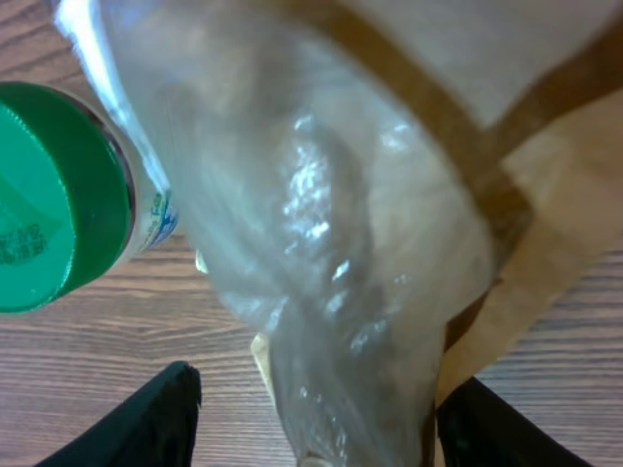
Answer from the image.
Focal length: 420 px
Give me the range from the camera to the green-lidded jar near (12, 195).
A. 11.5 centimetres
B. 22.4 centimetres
A

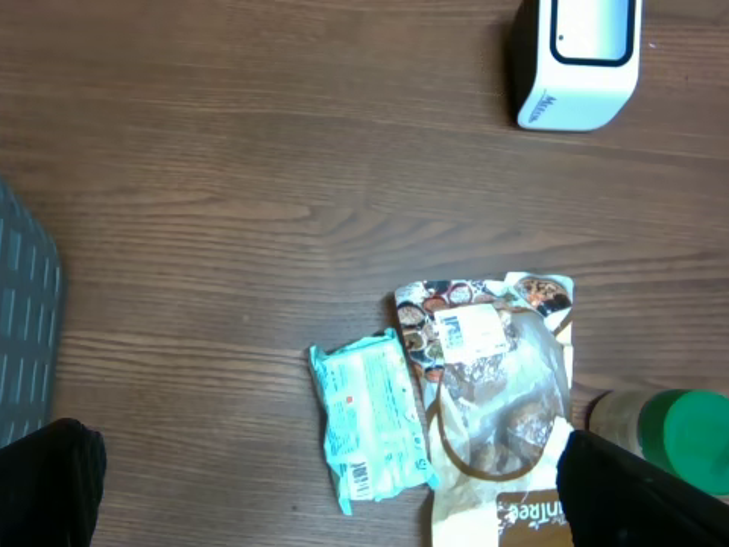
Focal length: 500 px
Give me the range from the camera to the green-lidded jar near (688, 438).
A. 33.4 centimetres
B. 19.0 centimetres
A

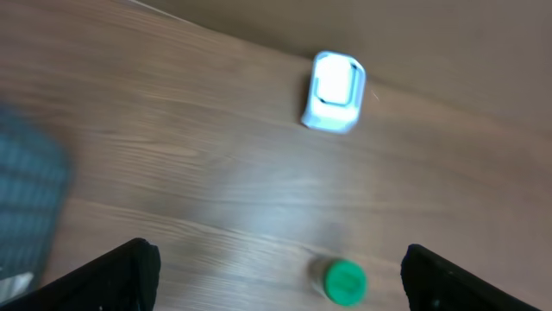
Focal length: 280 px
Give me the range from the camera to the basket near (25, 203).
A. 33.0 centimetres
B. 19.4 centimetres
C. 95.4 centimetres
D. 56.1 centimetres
A

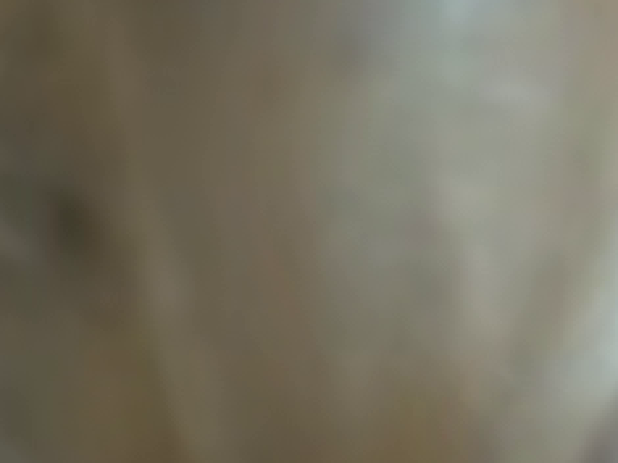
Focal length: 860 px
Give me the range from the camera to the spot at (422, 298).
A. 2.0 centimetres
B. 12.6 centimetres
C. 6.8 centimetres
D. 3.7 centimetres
B

